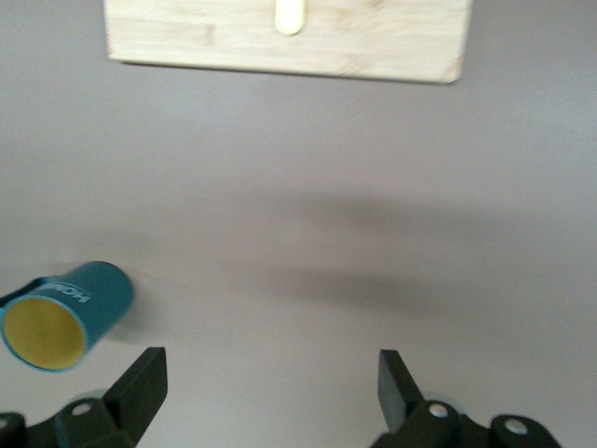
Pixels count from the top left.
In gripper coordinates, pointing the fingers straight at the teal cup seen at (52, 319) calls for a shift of 23 cm to the left and 5 cm down.
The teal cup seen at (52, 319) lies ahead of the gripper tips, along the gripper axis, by 18 cm.
